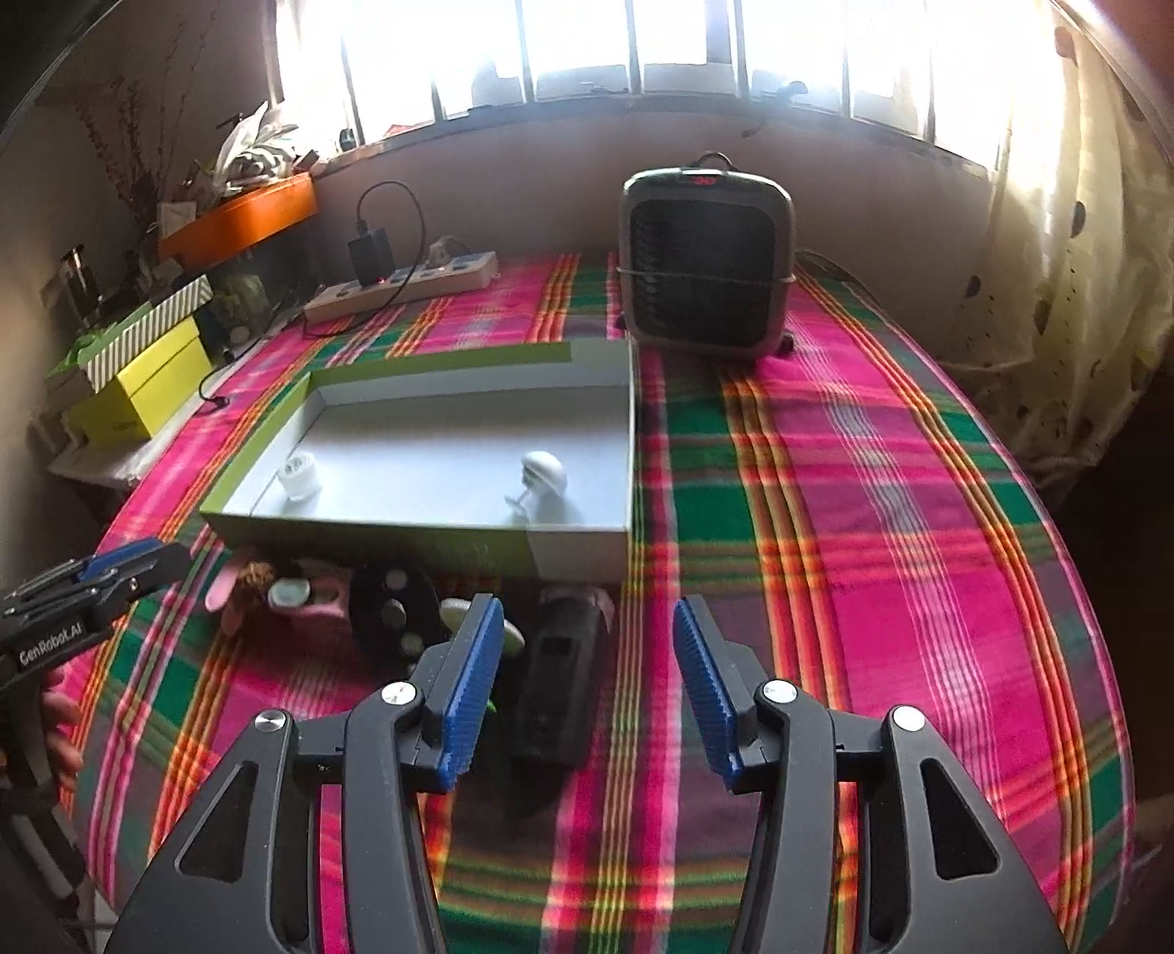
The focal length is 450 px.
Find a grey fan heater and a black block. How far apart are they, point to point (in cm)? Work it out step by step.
Grey fan heater: at (705, 265), depth ~ 25.4 cm
Black block: at (562, 683), depth ~ 13.7 cm
Gap across the image ~ 22.2 cm
Depth gap = 25.4 - 13.7 = 11.7 cm
Total distance = sqrt(gap across the image**2 + depth gap**2) = sqrt(22.2**2 + 11.7**2) = 25.1 cm
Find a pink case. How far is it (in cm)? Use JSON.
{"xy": [309, 595], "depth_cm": 16.8}
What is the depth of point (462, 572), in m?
0.188
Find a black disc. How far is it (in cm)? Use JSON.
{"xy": [389, 610], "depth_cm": 15.6}
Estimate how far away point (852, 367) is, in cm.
29.4
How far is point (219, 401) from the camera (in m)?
0.355
